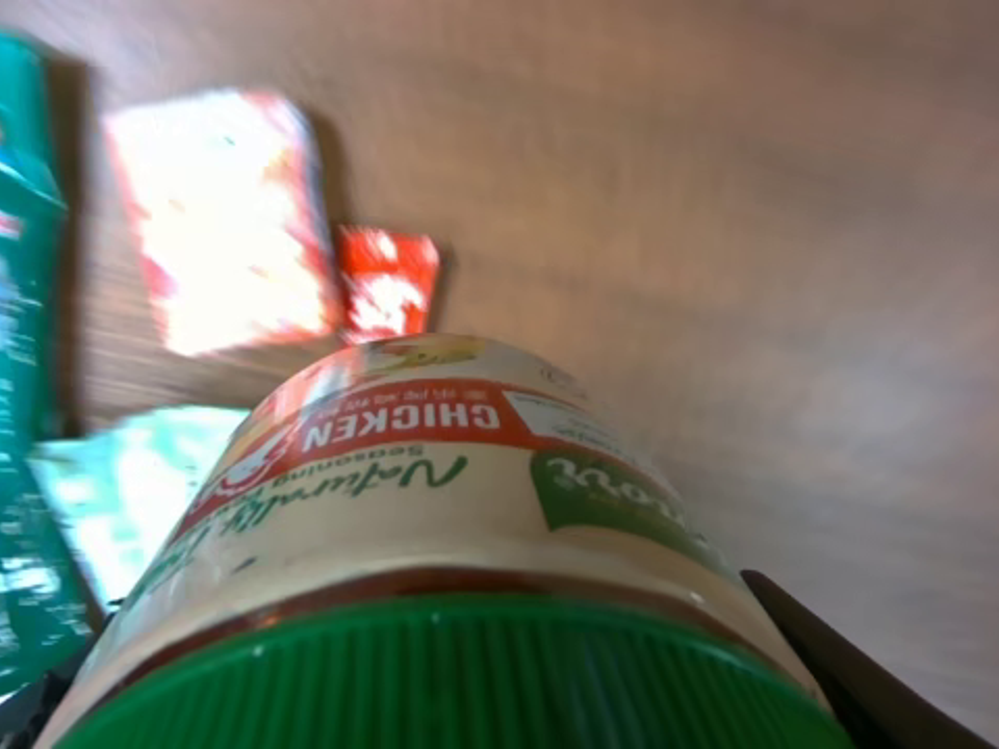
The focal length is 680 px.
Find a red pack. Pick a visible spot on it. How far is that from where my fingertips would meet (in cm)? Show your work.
Where the fingertips would meet: pixel (478, 615), depth: about 9.5 cm
Red pack: pixel (390, 261), depth: about 23.4 cm
Ahead = object depth - fingertip depth = 23.4 - 9.5 = 13.9 cm
Right of the fingertips: about -3.2 cm
Down from the fingertips: about -7.3 cm
Total distance = sqrt(ahead^2 + right^2 + down^2) = sqrt(13.9^2 + (-3.2)^2 + (-7.3)^2) = 16.0 cm
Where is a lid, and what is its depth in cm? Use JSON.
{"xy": [427, 668], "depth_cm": 5.2}
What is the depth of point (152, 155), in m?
0.206
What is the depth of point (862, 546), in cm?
28.1
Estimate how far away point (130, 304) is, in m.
0.242
